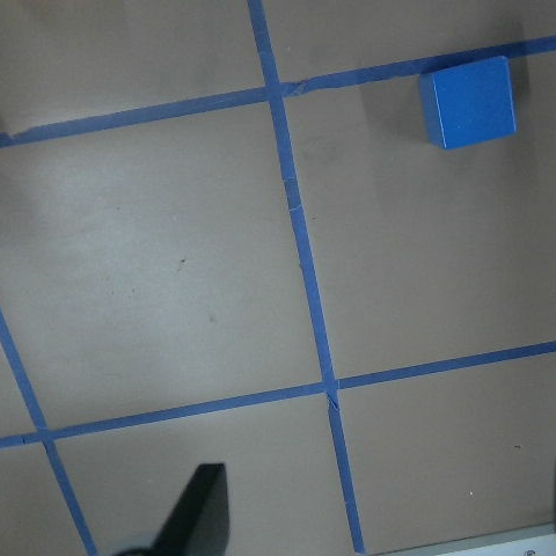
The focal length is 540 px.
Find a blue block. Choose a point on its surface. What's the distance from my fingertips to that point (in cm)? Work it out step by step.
Where the fingertips would meet: at (387, 472), depth ≈ 16.0 cm
Blue block: at (467, 99), depth ≈ 34.6 cm
Forward = object depth - fingertip depth = 34.6 - 16.0 = 18.6 cm
Right of the fingertips ≈ 6.5 cm
Down from the fingertips ≈ -17.3 cm
Distance = sqrt(forward^2 + right^2 + down^2) = sqrt(18.6^2 + 6.5^2 + (-17.3)^2) = 26.2 cm
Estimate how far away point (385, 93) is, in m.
0.39
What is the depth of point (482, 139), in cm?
35.5
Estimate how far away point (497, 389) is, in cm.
47.2
